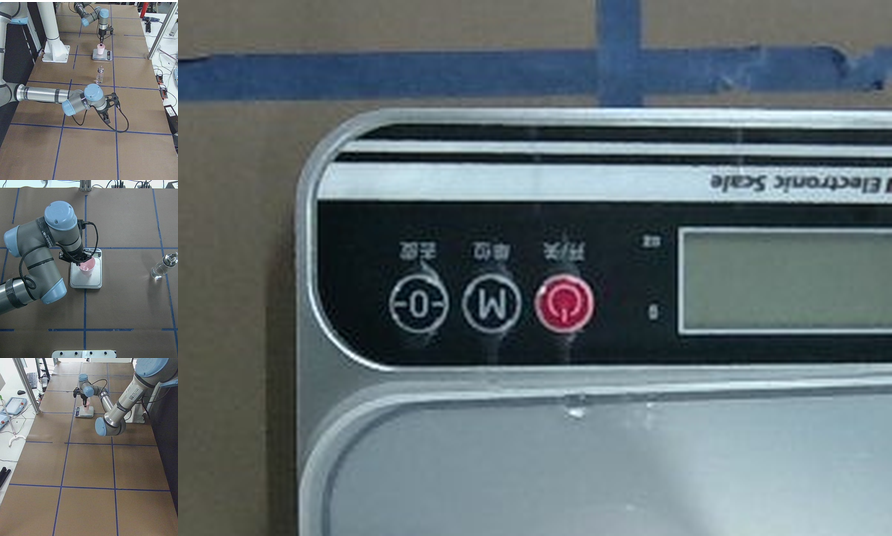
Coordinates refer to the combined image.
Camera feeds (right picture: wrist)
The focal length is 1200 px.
farther from lens, the spot at pixel (679, 465) or the spot at pixel (833, 47): the spot at pixel (833, 47)
the spot at pixel (782, 58) distance from lens: 271 millimetres
the spot at pixel (579, 334) depth (from camera): 240 millimetres
